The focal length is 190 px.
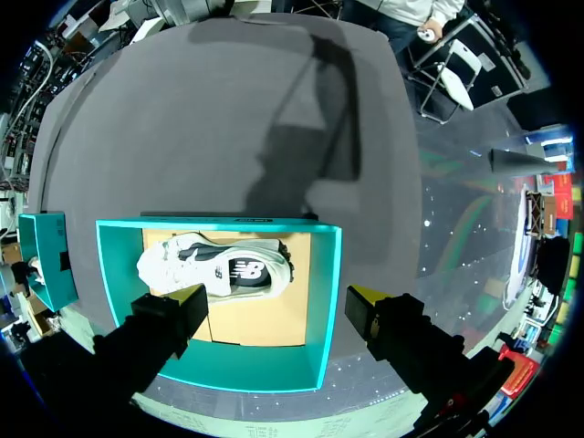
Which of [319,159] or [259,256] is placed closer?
[259,256]

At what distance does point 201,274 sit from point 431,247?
5.135 feet

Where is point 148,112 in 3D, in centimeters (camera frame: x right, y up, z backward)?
(-32.7, 25.2, -32.3)

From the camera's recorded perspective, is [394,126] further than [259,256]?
Yes

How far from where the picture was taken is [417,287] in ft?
3.856

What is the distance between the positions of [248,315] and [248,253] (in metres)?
0.174

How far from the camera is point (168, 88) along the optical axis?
1.062 ft

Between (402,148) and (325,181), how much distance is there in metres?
0.223

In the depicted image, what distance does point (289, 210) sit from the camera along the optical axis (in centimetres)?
36.1

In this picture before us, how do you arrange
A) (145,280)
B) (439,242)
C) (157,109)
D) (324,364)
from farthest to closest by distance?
(439,242) > (157,109) > (145,280) > (324,364)

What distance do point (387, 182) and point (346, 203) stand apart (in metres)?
0.112

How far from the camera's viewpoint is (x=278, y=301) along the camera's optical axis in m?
0.362

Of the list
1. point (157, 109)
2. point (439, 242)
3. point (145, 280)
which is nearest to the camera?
point (145, 280)

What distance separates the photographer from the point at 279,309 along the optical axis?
1.188 ft

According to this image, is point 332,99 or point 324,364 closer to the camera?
point 324,364

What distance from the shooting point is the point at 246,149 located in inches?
13.73

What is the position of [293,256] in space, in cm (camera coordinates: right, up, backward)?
(1.6, -7.3, -36.1)

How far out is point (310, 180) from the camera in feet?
1.185

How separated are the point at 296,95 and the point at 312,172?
0.176m

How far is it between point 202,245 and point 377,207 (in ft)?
1.137

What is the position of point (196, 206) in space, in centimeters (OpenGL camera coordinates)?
(-17.1, 2.2, -34.6)

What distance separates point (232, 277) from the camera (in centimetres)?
30.6

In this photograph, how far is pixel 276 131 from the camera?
1.153ft
